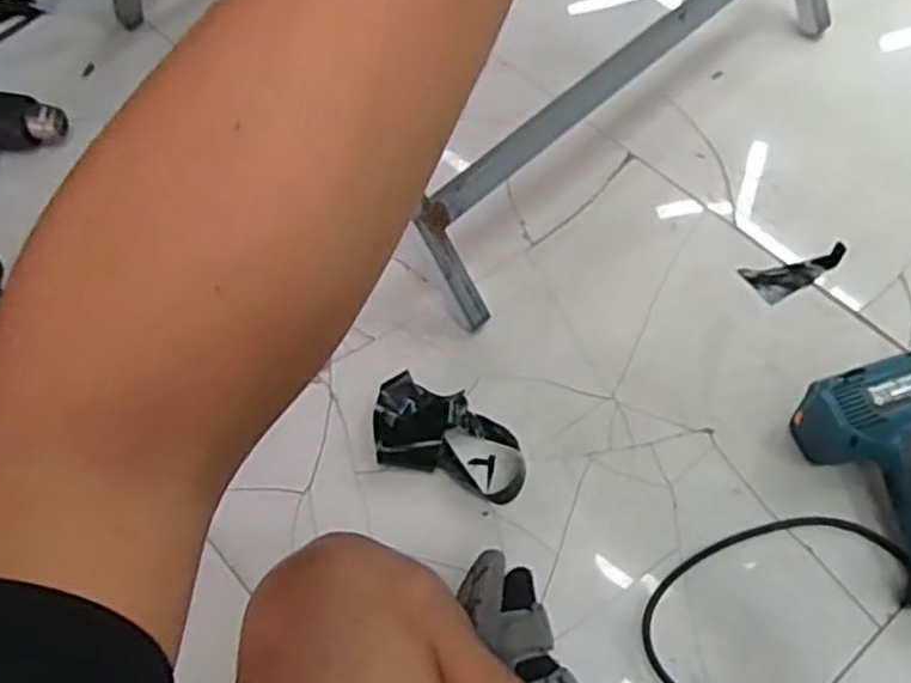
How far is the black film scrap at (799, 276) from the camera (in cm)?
82.3
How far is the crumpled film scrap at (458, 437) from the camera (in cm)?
73.5
